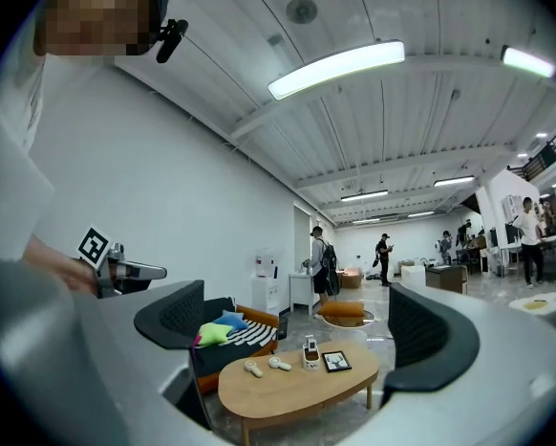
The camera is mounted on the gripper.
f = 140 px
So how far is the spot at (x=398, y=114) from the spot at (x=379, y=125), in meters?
0.322 m

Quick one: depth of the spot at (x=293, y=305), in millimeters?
2822 mm

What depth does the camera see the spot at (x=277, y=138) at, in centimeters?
201.9 cm

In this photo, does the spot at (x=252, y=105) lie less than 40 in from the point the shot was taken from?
no

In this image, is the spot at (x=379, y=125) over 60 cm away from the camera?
yes

